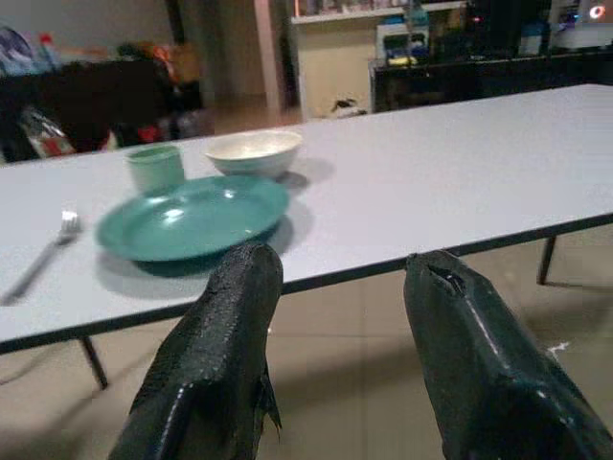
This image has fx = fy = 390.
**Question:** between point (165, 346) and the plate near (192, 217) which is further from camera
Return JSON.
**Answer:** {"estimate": "plate near (192, 217)"}

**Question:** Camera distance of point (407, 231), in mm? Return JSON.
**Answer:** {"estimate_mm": 437}

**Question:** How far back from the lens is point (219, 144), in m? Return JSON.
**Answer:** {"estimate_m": 0.622}

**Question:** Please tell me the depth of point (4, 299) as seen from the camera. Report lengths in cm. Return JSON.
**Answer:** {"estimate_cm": 38.3}

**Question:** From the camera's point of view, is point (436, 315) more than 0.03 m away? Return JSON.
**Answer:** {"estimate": true}

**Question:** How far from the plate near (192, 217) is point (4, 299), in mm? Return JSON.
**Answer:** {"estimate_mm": 210}

